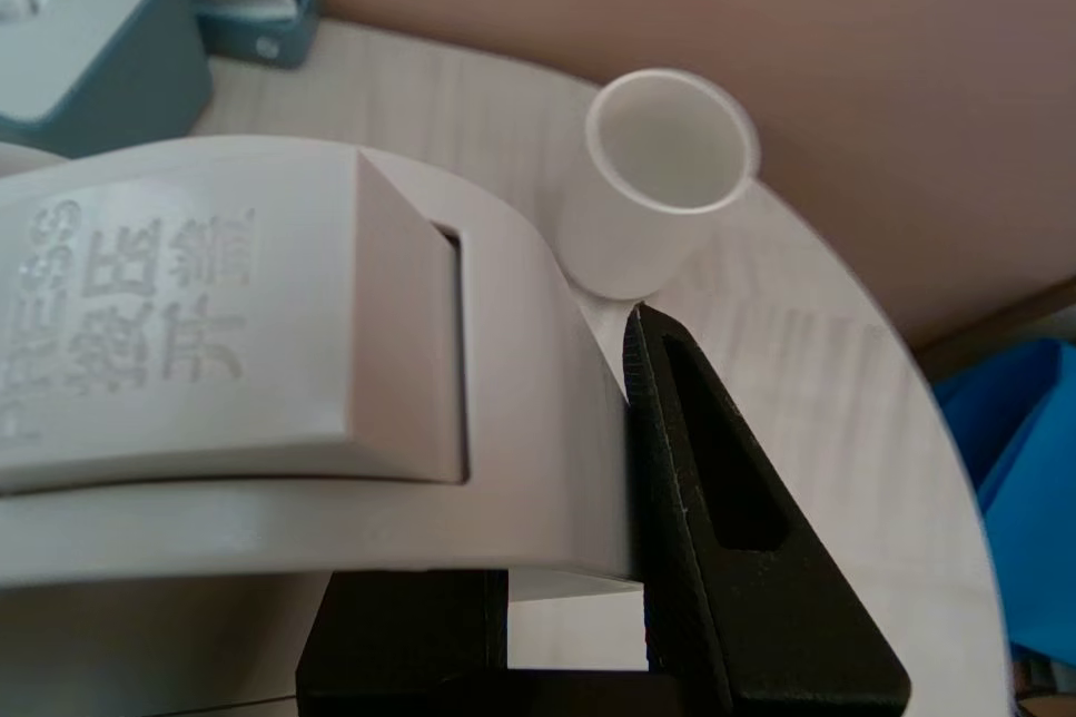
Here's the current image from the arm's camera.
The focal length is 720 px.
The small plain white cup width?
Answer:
6.8 centimeters
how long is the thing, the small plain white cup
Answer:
11.2 centimeters
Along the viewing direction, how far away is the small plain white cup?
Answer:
34.3 centimeters
